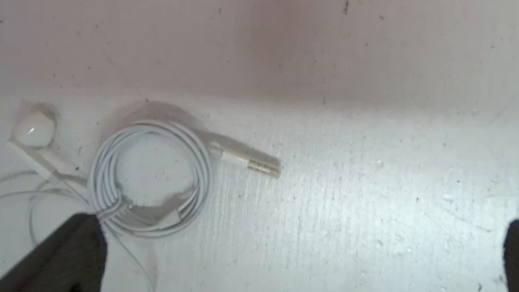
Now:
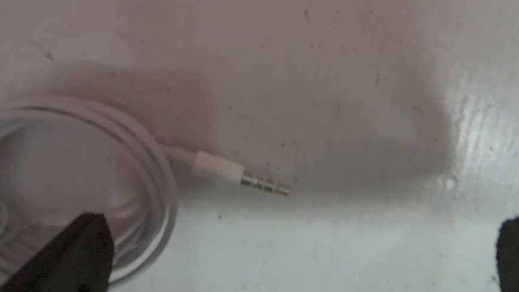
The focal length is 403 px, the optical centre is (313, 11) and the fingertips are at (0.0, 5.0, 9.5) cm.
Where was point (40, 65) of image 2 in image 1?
[141, 106]
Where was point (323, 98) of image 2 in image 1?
[294, 113]
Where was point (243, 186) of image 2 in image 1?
[251, 172]
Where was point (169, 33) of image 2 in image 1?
[208, 82]
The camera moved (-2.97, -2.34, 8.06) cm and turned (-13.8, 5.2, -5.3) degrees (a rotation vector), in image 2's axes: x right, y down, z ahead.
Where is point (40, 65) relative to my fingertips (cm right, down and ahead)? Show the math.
Same point in image 1: (141, 106)
Lens distortion: small, but non-square pixels can throw off triangulation
Depth: about 9.5 cm
Right of the camera = (x - centre x) * depth / focal length = (40 - 313) * 9.5 / 403 = -6.4 cm
Down from the camera = (y - centre y) * depth / focal length = (65 - 11) * 9.5 / 403 = 1.3 cm
Offset = (right, down, depth) - fingertips = (-6.4, 1.3, 9.5) - (0.0, 5.0, 9.5) = (-6.4, -3.7, 0.0) cm
Would the fingertips close on that exact spot? no
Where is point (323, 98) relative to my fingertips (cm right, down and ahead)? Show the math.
Same point in image 1: (294, 113)
Lens distortion: small
With the camera's turn undone = (294, 113) rotated by (13.8, -5.2, 5.3) degrees = (253, 11)
Disparity in y = 11 - 98 = -87 px
Pixels from centre = 11 - 11 = 0 px
Depth = (focal length * move down - pixels from centre * move ahead) / disparity = (403 * (-2.34) - 0 * 8.06) / (-87) = (-943.02 - 0) / (-87) = -943.02 / (-87) = 10.8 cm
Right of the camera = (x - centre x) * depth / focal length = (323 - 313) * 10.8 / 403 = 0.3 cm
Down from the camera = (y - centre y) * depth / focal length = (98 - 11) * 10.8 / 403 = 2.3 cm
Offset = (right, down, depth) - fingertips = (0.3, 2.3, 10.8) - (0.0, 5.0, 9.5) = (0.3, -2.7, 1.3) cm
Would the fingertips close on that exact spot? no
